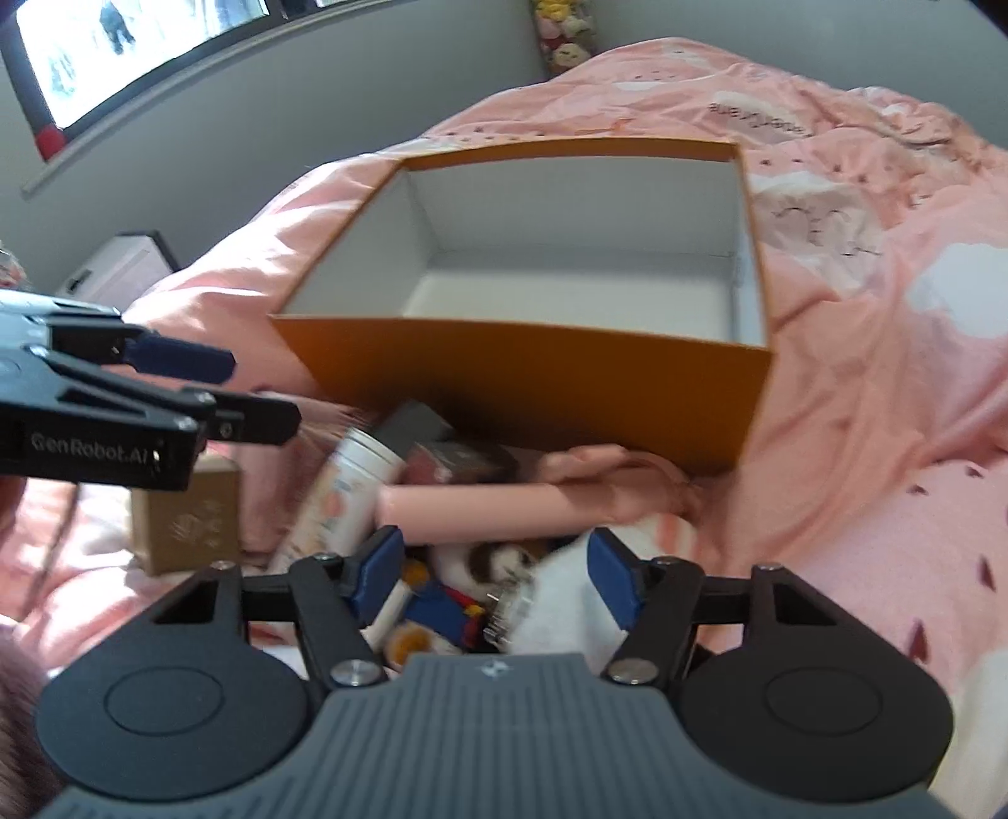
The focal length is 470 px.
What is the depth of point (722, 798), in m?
0.03
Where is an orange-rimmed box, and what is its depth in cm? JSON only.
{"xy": [558, 294], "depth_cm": 39.3}
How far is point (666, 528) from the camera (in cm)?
20.8
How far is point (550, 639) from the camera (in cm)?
17.7
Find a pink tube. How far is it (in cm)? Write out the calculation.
Location: (491, 510)
Edges: (524, 484), (528, 538)
Size in pixels = √((528 - 524)² + (538 - 484)²) = 54 px
True size ≈ 2.7 cm
Depth = focal length · true size / size in pixels = 470 · 2.7 / 54 = 23.5 cm
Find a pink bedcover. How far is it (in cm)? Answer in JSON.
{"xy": [887, 405], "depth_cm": 22.1}
